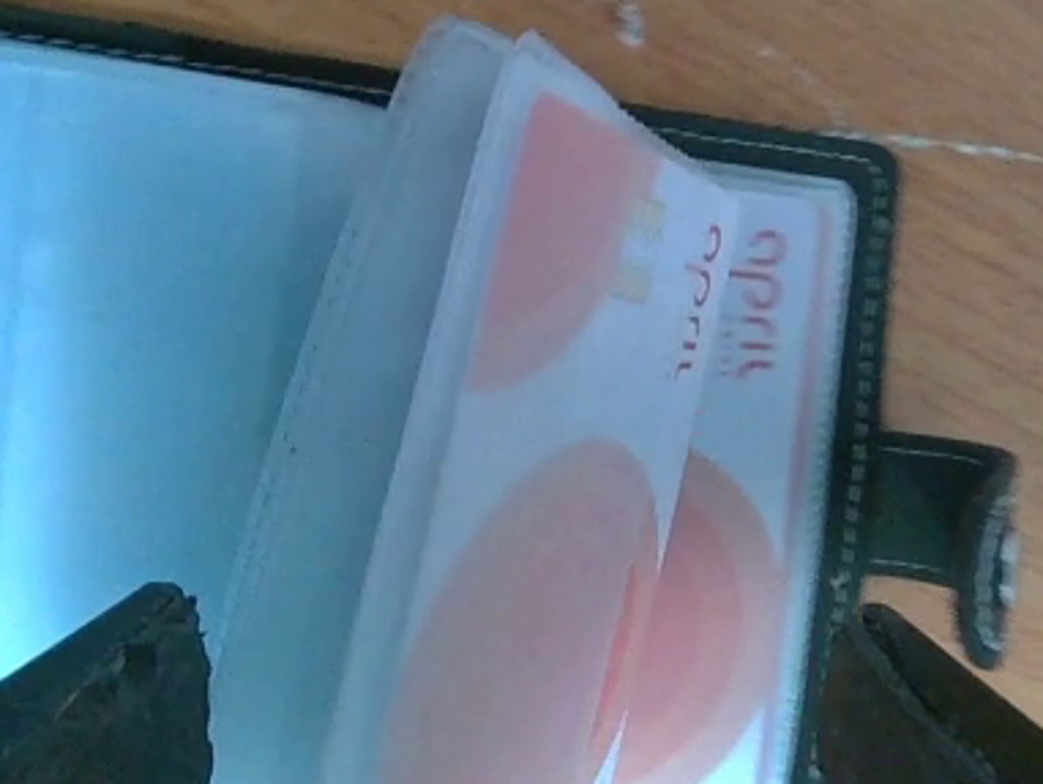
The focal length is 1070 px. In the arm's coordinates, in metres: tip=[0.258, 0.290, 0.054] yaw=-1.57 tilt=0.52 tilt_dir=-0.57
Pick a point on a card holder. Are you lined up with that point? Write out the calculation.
Card holder: pixel (916, 509)
Going straight down, the gripper lands at: (497, 603)
Error right in the image: about 0.073 m
Error up in the image: about -0.005 m, ignoring height (the point only appears above the landing spot because of the viewpoint)
Image right, in the arm's axes = (cos(yaw), sin(yaw)) = (cos(-1.57), sin(-1.57)) = (0.001, -1.000)
Image up, in the arm's axes = (-sin(yaw), cos(yaw)) = (1.000, 0.001)
Move = error right * image right + error up * image up = 0.073 * (0.001, -1.000) + (-0.005) * (1.000, 0.001) = (-0.005, -0.073) m
Target = tip + move = (0.258, 0.290) + (-0.005, -0.073) = (0.253, 0.217) m
Distance to move = sqrt((-0.005)^2 + (-0.073)^2) = 0.073 m
Lined up (within 0.02 m)? 0.073 >= 0.02, so no
